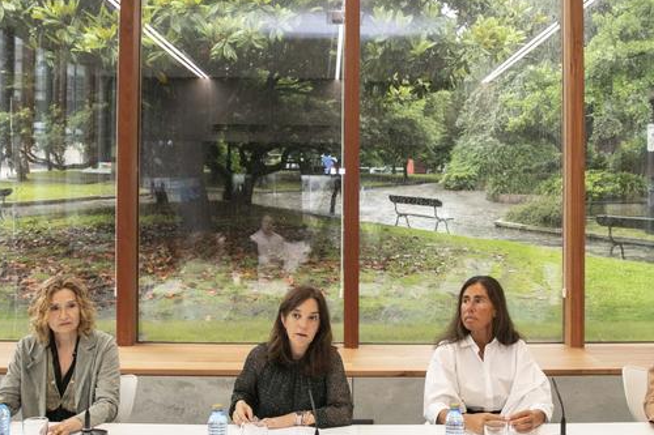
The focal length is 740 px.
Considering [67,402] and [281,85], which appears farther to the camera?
[281,85]

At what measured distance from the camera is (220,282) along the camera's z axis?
181 inches

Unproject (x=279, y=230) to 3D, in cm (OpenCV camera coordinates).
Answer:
(-30, 8, 460)

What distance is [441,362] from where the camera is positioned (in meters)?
3.06

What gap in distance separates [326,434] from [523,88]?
2718mm

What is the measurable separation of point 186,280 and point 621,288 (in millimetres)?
2712

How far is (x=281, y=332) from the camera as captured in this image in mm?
3066

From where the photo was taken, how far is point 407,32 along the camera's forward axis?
179 inches

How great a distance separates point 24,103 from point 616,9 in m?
3.70

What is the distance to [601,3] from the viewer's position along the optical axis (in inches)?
177

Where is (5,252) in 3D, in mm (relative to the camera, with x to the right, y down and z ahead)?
(-1986, 217, 4619)

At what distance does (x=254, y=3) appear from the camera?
453 centimetres

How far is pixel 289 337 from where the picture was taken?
9.94ft

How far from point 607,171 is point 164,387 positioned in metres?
2.92

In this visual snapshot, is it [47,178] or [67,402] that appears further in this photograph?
[47,178]

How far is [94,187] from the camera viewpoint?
4586 millimetres

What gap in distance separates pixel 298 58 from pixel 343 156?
2.19 feet

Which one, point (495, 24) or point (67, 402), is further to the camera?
point (495, 24)

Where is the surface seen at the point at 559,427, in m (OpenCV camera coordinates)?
(0.88, 0.80, 2.79)

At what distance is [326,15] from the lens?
452 centimetres

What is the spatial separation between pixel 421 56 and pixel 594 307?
1.89 m
